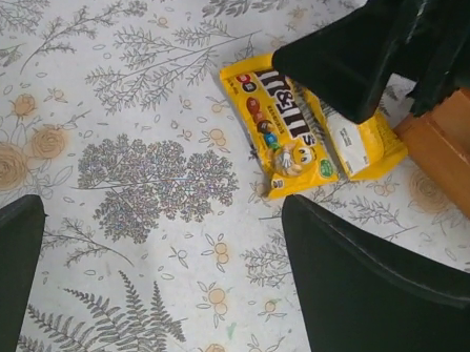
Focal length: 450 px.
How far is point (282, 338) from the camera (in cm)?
34.7
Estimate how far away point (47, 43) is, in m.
0.40
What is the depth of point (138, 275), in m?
0.35
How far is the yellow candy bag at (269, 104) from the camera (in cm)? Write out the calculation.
Actual size ≈ 12.2 cm
Edge pixels: (250, 58), (303, 188)
Size in pixels = √((303 − 250)² + (188 − 58)²) = 140 px
Distance = focal length × actual size ÷ size in pixels = 450 × 12.2 ÷ 140 = 39.2 cm
